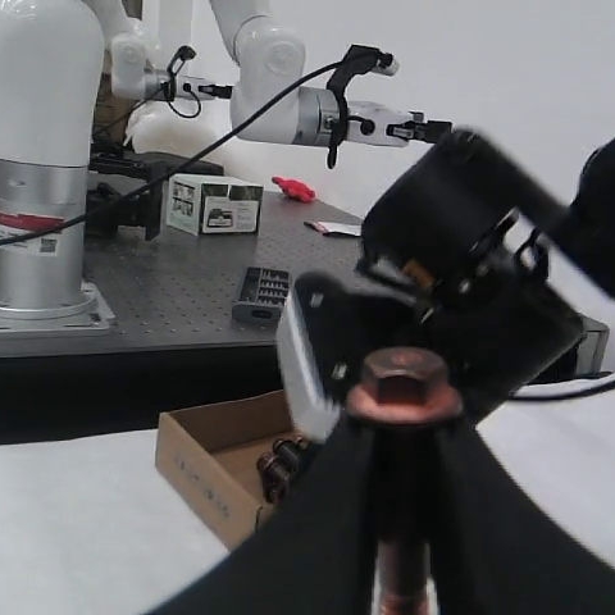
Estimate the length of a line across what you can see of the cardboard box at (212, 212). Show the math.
Physical span ≈ 9.9 cm
Endpoints: (211, 233), (215, 177)
Span in pixels = √((215 − 211)² + (233 − 177)²) = 56 px
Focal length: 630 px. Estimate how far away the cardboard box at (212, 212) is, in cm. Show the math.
Depth = focal length × physical span / span in pixels = 630 × 9.9 / 56 = 111.4 cm
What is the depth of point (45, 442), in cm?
52.4
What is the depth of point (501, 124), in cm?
118.5
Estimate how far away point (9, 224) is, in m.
0.58
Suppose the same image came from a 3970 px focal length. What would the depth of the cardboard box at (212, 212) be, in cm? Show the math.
Depth = focal length × physical span / span in pixels = 3970 × 9.9 / 56 = 701.8 cm
